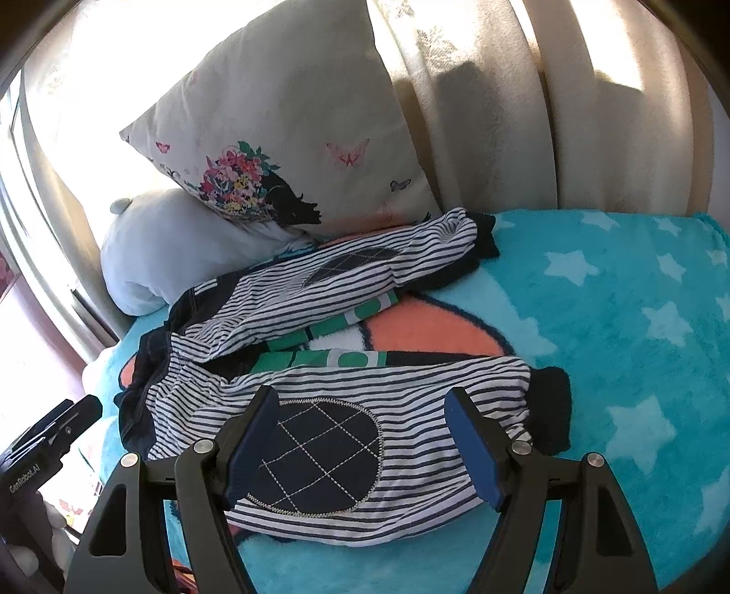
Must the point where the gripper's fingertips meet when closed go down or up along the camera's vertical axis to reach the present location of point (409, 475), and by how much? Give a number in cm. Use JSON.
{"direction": "down", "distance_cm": 5.3}

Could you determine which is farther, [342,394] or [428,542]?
[342,394]

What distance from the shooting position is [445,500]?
106mm

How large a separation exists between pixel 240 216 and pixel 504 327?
33.6 centimetres

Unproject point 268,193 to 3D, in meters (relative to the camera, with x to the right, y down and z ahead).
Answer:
(-0.105, -0.136, 0.284)

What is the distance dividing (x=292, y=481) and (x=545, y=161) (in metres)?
0.415

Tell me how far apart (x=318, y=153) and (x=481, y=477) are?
0.282 m

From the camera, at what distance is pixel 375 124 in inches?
8.95

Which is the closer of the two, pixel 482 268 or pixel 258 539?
pixel 258 539

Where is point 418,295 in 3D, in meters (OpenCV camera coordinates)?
(0.052, -0.016, 0.250)

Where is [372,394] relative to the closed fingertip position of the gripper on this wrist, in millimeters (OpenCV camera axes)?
(7, 19, 59)

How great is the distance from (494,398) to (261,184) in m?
0.297

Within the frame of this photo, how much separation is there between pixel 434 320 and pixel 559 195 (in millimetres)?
270

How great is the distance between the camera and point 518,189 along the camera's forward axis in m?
0.296

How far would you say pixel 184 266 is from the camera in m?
0.353

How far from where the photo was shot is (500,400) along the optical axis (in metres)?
0.134

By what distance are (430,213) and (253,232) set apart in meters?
0.246

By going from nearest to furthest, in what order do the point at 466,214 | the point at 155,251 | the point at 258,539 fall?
the point at 258,539
the point at 466,214
the point at 155,251

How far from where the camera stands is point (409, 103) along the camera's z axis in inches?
9.74

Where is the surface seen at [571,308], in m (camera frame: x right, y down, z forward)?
(0.173, -0.004, 0.183)

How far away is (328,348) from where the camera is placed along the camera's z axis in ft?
0.784

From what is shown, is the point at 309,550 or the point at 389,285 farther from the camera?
the point at 389,285

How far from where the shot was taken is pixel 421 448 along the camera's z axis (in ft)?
0.469

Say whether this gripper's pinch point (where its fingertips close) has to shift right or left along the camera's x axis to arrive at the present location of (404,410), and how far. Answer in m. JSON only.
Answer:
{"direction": "right", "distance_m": 0.026}

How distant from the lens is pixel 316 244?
0.379 metres

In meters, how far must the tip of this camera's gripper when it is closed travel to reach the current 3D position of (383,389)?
0.063

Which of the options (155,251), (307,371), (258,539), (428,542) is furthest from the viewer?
(155,251)
